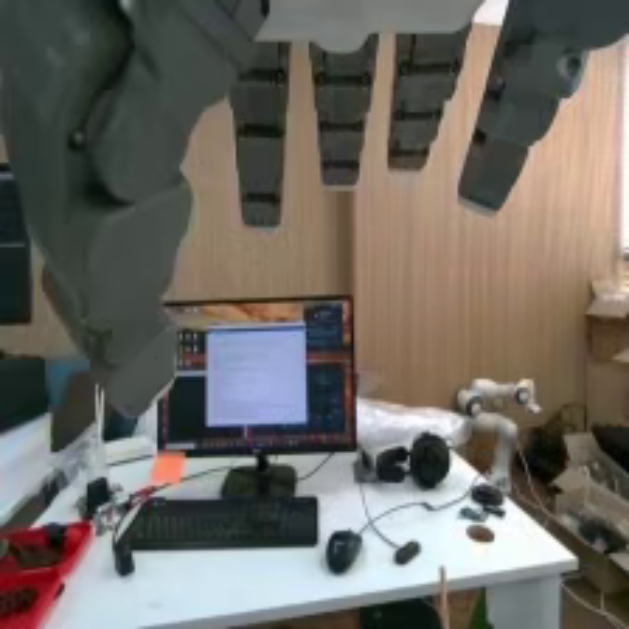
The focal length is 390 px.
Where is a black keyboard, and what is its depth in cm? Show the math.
Location: (228, 523)
Edges: (133, 523), (315, 523)
Size in the image = 315 - 133 = 182 px
Actual size ~ 41.9 cm
Distance = focal length * actual size / size in the image = 390 * 41.9 / 182 = 89.8 cm
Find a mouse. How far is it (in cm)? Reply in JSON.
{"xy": [343, 546], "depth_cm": 76.0}
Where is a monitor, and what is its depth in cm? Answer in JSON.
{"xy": [259, 377], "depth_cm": 104.2}
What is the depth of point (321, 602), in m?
0.68
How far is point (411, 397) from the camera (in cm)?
265.3
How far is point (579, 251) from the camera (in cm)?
291.0
